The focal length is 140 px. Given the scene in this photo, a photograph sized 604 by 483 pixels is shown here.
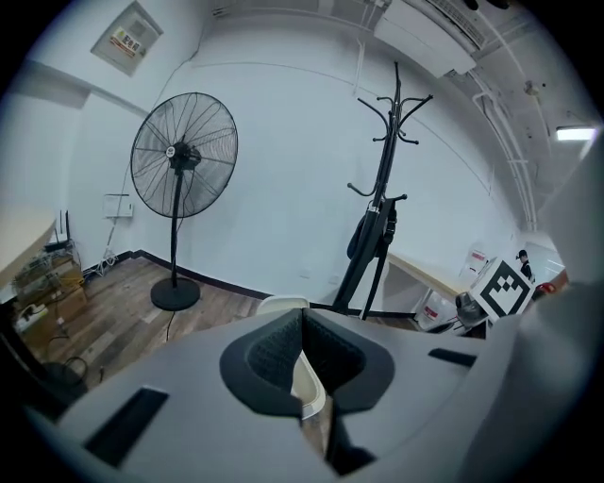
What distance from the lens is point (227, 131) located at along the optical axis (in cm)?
66.3

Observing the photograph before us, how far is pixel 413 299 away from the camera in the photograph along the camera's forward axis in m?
1.471

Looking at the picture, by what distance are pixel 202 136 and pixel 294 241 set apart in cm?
102.8

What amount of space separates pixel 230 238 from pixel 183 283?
64.7 centimetres

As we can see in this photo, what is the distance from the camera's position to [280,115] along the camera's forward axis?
0.963 meters

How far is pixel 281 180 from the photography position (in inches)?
43.16

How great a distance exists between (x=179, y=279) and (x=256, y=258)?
0.801 meters

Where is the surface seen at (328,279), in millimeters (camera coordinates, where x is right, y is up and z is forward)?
(256, -388, 1312)

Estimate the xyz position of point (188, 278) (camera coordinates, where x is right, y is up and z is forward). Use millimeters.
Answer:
(-1160, -410, 1212)

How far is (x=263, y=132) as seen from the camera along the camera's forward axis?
39.00 inches

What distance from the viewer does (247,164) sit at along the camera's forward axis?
1.047m

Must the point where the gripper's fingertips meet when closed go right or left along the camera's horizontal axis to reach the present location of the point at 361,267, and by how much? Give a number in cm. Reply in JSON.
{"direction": "right", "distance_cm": 23.6}

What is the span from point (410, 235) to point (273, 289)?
1.480 meters

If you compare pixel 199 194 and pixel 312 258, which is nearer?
pixel 199 194

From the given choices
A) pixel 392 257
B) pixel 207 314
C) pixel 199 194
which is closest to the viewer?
pixel 199 194

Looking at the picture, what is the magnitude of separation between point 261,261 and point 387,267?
48.64 inches

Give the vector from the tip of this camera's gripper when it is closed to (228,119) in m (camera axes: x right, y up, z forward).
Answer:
(-0.432, 0.751, 0.525)

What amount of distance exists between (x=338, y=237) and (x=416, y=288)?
127.2 centimetres

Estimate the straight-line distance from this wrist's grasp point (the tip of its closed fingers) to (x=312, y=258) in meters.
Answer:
1.154

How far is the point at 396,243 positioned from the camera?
1281 millimetres

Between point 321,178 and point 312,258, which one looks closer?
point 321,178

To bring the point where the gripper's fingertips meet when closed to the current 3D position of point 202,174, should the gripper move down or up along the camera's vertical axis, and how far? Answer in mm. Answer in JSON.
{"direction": "up", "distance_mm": 469}

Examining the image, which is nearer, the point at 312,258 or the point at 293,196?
the point at 293,196

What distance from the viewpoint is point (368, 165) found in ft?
3.610

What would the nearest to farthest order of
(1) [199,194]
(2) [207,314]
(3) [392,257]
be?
(1) [199,194] < (2) [207,314] < (3) [392,257]

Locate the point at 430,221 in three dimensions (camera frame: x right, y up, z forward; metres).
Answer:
(1.416, 0.193, 1.253)

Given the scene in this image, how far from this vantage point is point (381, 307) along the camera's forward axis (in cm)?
145.1
